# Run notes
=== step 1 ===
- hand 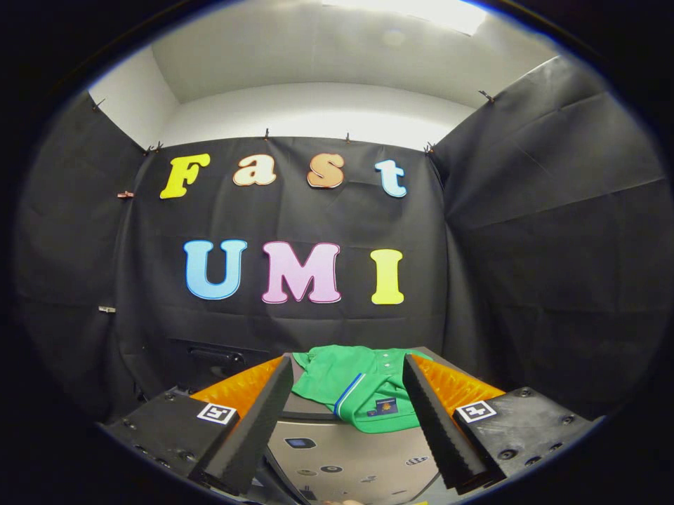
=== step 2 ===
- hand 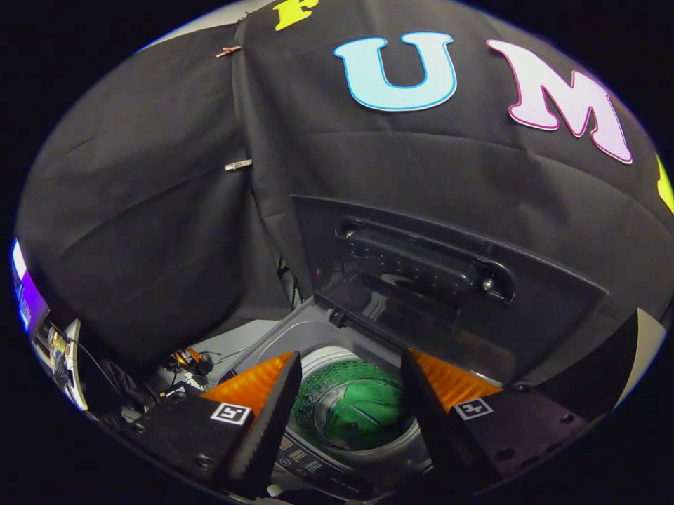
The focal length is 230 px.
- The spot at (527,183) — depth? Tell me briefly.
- I'd say 35.7 cm.
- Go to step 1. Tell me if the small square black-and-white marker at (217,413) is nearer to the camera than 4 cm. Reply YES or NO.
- NO
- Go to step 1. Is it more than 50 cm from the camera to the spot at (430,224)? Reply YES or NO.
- YES
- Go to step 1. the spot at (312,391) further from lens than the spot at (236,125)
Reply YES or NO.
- NO
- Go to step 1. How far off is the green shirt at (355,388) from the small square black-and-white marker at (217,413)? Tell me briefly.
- Around 32.5 cm.
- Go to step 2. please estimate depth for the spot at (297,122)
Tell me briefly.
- 62.4 cm.
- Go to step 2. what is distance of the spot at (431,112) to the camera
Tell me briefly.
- Its depth is about 40.3 cm.
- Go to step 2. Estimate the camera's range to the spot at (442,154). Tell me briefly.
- About 45.3 cm from the camera.
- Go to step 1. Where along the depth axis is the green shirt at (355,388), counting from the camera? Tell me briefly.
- Close to 31.3 cm.
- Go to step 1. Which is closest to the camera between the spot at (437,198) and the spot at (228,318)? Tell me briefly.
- The spot at (228,318) is nearer.
